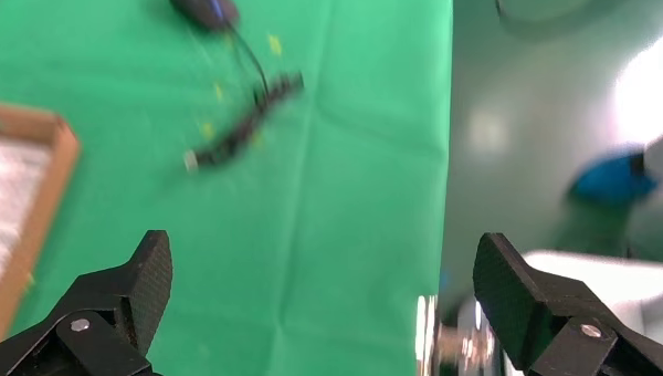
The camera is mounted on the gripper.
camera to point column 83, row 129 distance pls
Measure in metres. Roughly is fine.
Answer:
0.51 m
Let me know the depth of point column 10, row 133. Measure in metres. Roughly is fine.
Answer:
0.49 m
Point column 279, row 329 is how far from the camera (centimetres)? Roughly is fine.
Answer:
43 cm
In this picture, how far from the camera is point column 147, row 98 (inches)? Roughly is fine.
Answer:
21 in
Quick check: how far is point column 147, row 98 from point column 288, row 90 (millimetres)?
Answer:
162 mm
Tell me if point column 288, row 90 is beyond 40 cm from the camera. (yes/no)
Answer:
yes
